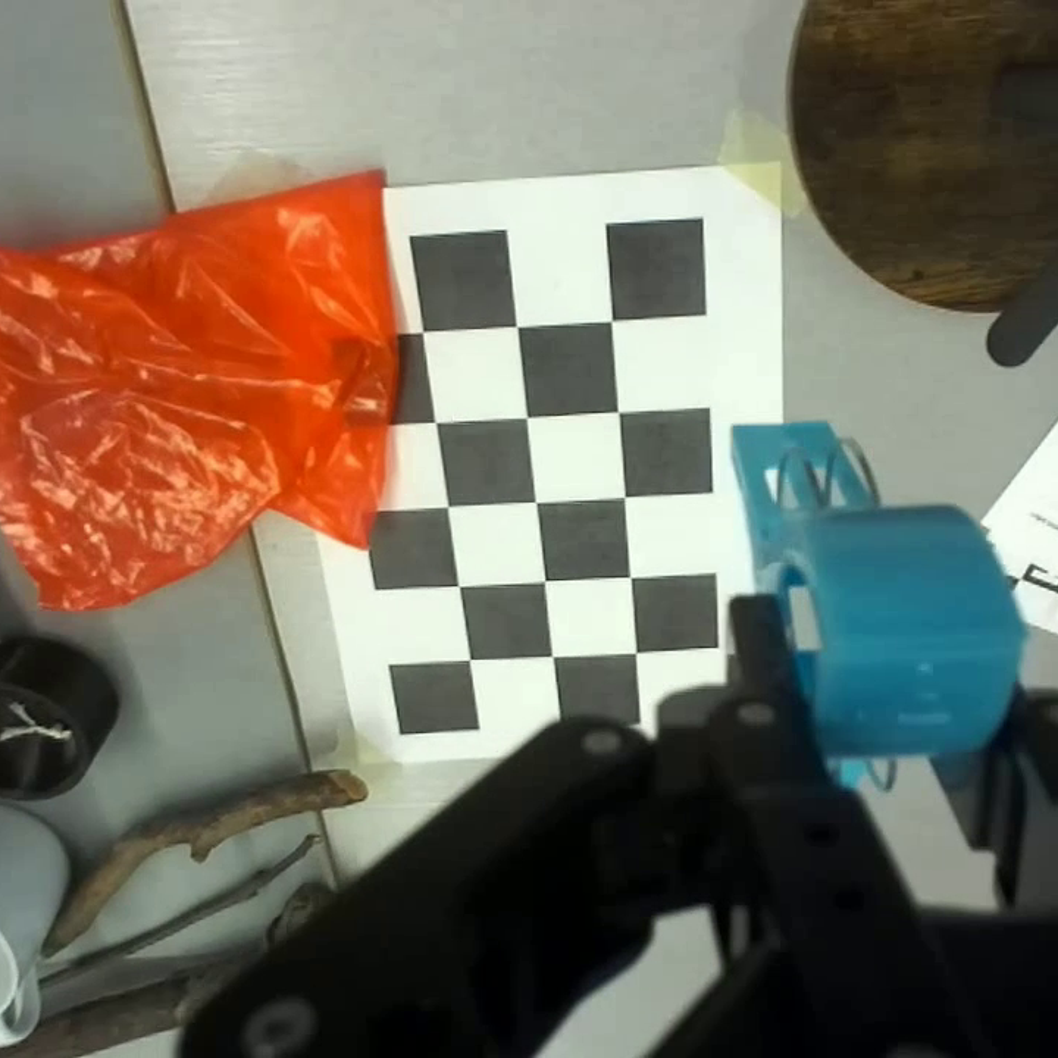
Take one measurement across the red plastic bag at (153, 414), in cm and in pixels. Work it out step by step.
Actual size ≈ 14.6 cm
Edges: (124, 235), (180, 576)
Size in pixels = √((180 − 124)² + (576 − 235)²) = 346 px
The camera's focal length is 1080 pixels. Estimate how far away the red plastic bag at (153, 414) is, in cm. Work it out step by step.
Depth = focal length × actual size / size in pixels = 1080 × 14.6 / 346 = 45.6 cm
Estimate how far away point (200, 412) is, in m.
0.448
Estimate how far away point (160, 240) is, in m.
0.420
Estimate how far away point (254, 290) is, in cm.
43.2
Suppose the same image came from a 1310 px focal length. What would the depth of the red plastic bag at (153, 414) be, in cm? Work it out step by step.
Depth = focal length × actual size / size in pixels = 1310 × 14.6 / 346 = 55.3 cm
